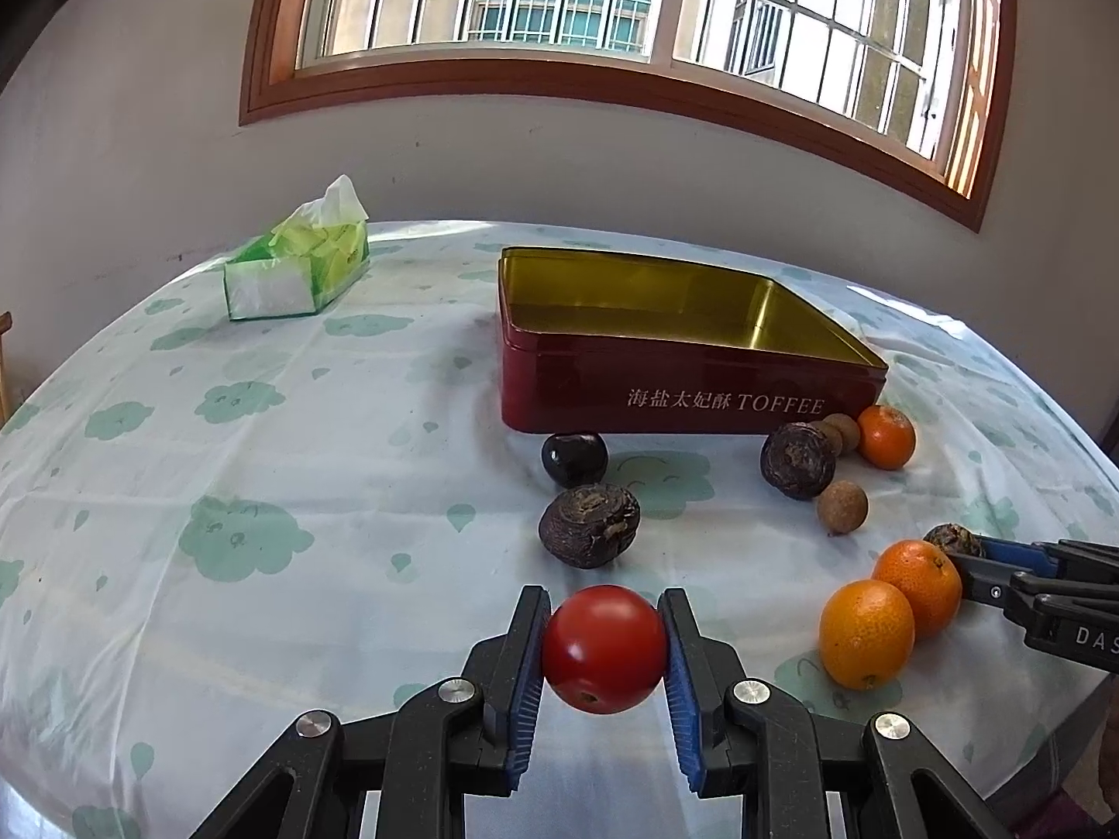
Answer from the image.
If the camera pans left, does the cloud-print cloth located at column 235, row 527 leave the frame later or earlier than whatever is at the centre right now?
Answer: later
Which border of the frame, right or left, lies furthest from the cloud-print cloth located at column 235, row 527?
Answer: right
